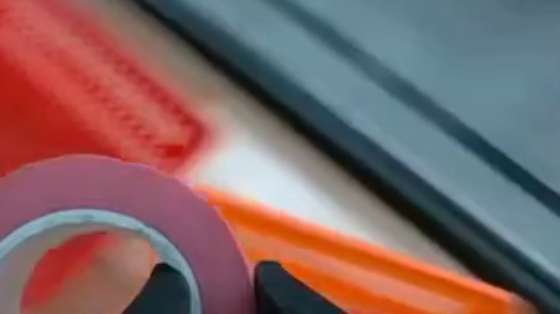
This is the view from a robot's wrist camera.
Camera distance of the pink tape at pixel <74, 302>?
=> 25 cm
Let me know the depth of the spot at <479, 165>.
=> 158 cm
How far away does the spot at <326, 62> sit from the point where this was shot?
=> 153 cm
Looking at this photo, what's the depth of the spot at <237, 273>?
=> 10 cm
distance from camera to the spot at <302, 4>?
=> 160 cm
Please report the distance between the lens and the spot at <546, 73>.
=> 186 cm
